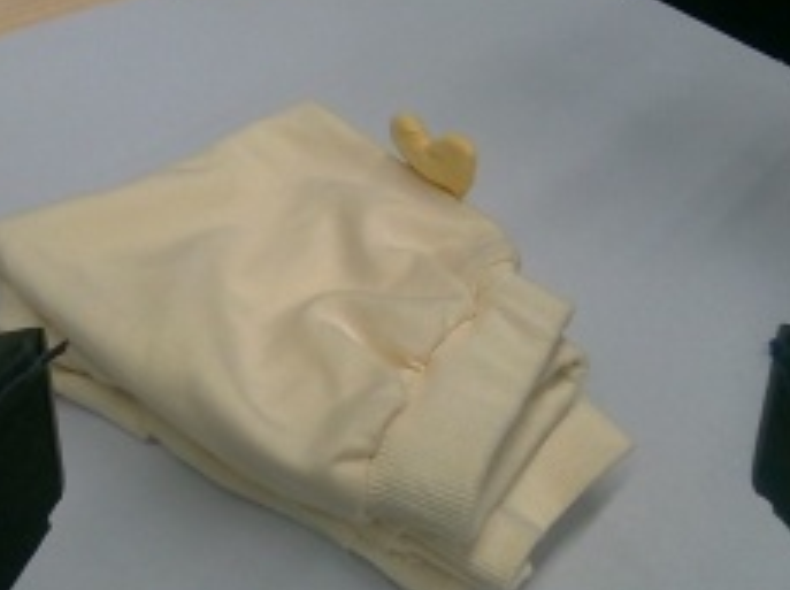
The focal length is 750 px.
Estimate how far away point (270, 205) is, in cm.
29.9
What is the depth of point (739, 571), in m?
0.246
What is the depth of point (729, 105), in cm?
43.9
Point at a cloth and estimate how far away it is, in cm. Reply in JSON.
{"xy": [305, 319], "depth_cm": 23.3}
